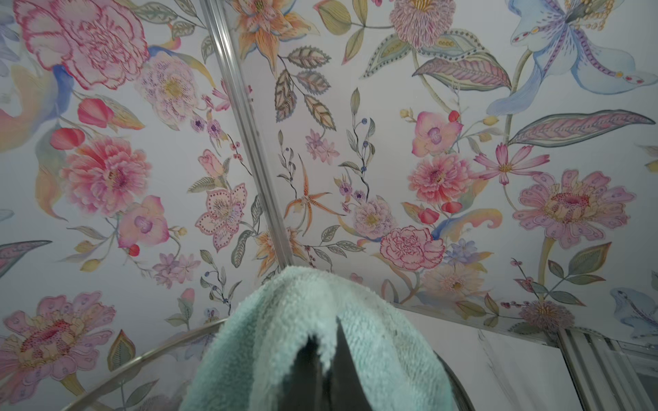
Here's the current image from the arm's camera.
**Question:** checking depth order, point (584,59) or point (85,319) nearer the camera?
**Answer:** Point (584,59)

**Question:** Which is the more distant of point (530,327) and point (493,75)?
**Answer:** Point (530,327)

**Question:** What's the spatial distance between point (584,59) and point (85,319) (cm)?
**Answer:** 87.0cm

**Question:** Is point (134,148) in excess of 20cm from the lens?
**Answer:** Yes

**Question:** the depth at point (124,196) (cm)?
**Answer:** 42.5cm

